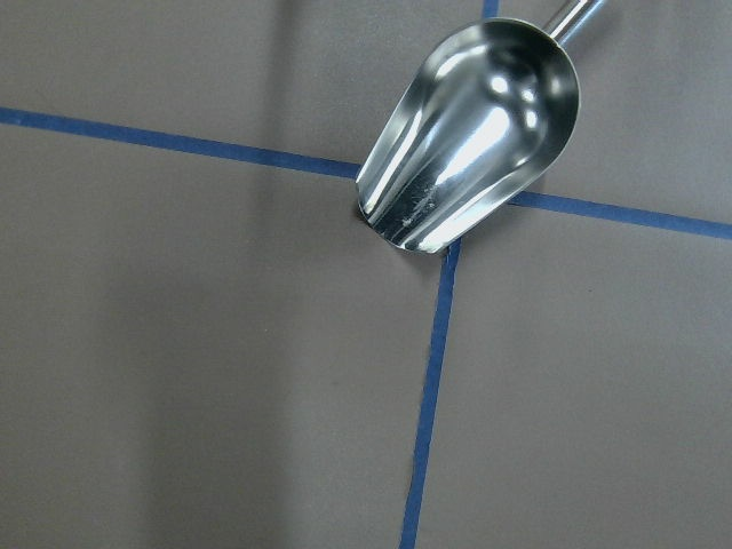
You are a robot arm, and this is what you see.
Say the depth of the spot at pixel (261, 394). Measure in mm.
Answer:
Close to 341mm.
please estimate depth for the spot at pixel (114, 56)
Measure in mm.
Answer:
I'd say 338mm.
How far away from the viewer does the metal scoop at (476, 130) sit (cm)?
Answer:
Somewhere near 32.3cm.
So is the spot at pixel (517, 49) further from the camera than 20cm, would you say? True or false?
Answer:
True
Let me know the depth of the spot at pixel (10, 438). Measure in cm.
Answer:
33.5cm.
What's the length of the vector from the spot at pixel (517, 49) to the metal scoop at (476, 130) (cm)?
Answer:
Straight line: 5.1cm.
